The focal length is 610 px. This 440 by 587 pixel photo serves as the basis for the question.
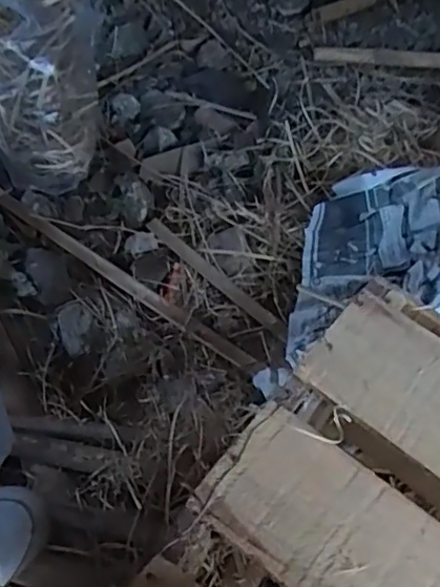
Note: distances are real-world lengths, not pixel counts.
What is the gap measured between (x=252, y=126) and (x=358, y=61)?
328 mm

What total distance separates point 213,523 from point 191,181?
0.88m

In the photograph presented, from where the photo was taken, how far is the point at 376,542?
0.36m

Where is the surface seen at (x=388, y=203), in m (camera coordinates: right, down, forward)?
(0.257, -0.137, 0.996)

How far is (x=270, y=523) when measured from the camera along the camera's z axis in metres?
0.35

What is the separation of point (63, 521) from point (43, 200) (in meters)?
0.62

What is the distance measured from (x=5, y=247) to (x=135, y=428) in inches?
15.14

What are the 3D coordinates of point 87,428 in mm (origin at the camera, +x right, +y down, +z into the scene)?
(-169, 173, 755)

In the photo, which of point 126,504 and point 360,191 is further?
point 360,191

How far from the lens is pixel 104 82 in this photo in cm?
136.8

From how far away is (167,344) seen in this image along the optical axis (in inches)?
35.98

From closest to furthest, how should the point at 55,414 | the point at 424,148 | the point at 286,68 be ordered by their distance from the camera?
the point at 55,414 → the point at 424,148 → the point at 286,68

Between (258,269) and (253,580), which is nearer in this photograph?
(253,580)

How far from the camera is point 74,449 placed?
73.8 cm

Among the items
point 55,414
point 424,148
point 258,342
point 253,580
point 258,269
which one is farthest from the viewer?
point 424,148

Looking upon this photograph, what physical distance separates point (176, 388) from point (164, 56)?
84.7 cm

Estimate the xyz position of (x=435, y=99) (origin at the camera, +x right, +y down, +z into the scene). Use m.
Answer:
(0.442, -0.399, 1.362)

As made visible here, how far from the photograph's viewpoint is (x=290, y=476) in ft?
1.23

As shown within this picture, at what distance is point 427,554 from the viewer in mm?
357

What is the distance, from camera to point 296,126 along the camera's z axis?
118.7 cm

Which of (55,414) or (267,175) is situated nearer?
(55,414)

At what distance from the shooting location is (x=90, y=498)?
70.8 centimetres

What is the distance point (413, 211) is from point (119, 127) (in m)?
0.62
